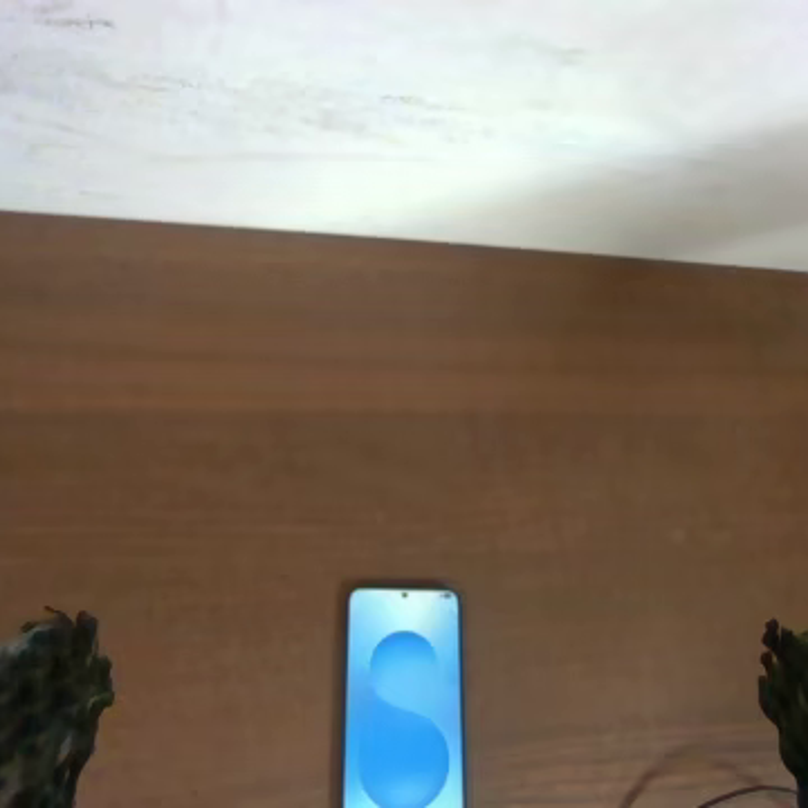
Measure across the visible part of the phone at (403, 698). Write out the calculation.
Physical span: about 7.2 cm
Endpoints: (346, 698), (461, 698)
Span in pixels = 461 - 346 = 115 px
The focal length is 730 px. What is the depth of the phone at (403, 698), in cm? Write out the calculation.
Distance from the camera = focal length * physical span / span in pixels = 730 * 7.2 / 115 = 45.7 cm
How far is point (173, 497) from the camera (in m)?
0.469
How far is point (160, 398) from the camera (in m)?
0.492
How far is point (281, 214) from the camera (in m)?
0.554
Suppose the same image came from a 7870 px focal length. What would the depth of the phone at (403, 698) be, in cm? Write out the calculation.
Distance from the camera = focal length * physical span / span in pixels = 7870 * 7.2 / 115 = 492.7 cm
